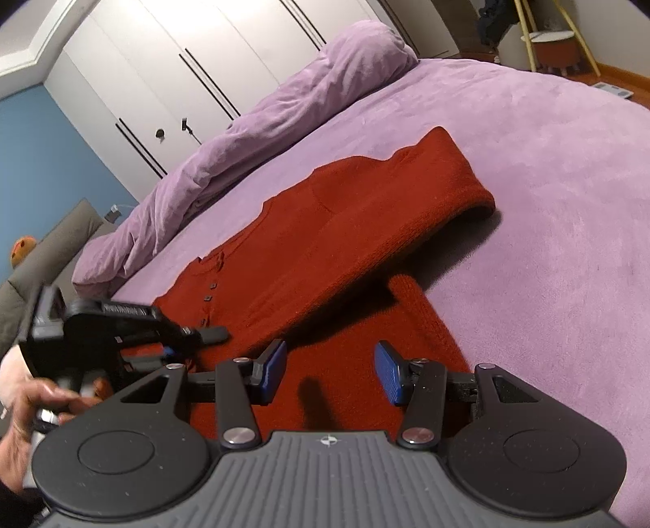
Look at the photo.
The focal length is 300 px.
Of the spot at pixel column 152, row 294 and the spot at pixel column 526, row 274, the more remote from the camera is the spot at pixel column 152, row 294.
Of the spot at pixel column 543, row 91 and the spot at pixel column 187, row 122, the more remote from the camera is the spot at pixel column 187, row 122.
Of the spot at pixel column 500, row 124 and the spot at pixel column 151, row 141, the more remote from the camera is the spot at pixel column 151, row 141.
